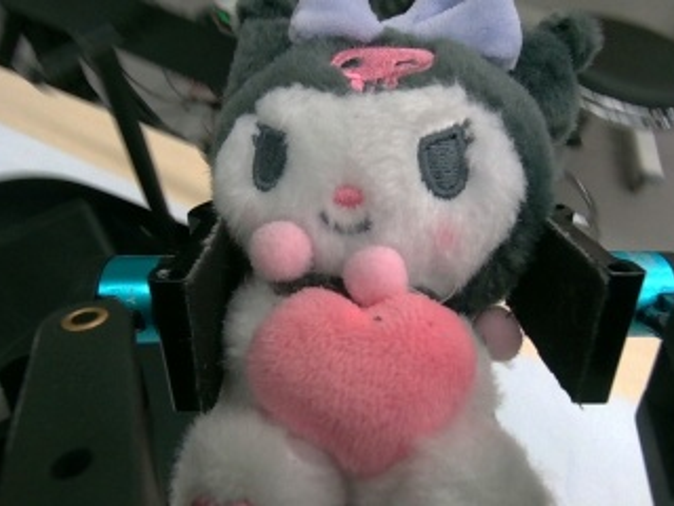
Q1. How far off is the small plush toy near (367, 222) from the surface at (83, 336)?
A1. ~5 centimetres

Q2. How far off is the surface at (34, 95) from the surface at (500, 319)?
A2. ~47 centimetres

Q3. How far off is the surface at (363, 294) from the surface at (569, 186)?
A3. ~142 centimetres

Q4. How far off is the surface at (114, 93) from the surface at (580, 277)?
A4. ~21 centimetres

Q5. camera to the surface at (363, 294) distance pls
A5. ~7 centimetres

